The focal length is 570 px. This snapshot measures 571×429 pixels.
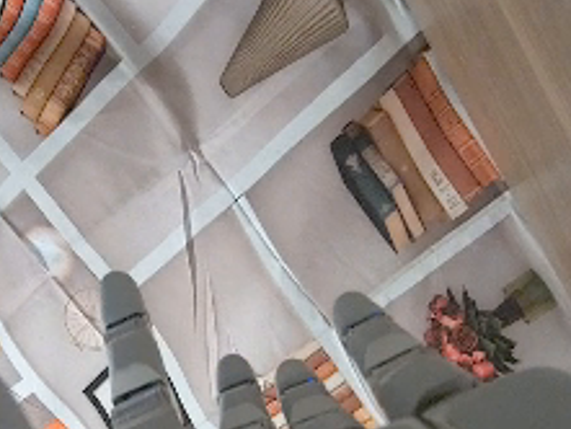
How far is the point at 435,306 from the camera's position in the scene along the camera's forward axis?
1.935 feet

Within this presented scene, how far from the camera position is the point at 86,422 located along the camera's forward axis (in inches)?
23.69

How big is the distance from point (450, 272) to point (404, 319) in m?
0.057

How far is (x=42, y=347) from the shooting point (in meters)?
0.583

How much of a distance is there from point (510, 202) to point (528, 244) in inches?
1.53

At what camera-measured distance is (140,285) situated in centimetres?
59.1

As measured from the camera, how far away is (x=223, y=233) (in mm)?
583

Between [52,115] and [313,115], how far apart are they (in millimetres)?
250

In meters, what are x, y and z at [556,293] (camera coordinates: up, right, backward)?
(-0.071, 0.236, -0.586)

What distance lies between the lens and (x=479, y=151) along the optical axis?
0.577m

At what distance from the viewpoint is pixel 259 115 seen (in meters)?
0.570

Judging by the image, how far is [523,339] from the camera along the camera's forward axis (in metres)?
0.592

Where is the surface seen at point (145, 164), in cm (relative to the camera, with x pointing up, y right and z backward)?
(4.6, -14.1, -57.2)

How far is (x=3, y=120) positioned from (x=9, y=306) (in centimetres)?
18.0

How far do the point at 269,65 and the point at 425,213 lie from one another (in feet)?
0.622

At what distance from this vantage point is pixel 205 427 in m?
0.591

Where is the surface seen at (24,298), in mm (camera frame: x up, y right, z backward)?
(-80, -281, -573)

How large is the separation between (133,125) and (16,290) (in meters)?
0.205
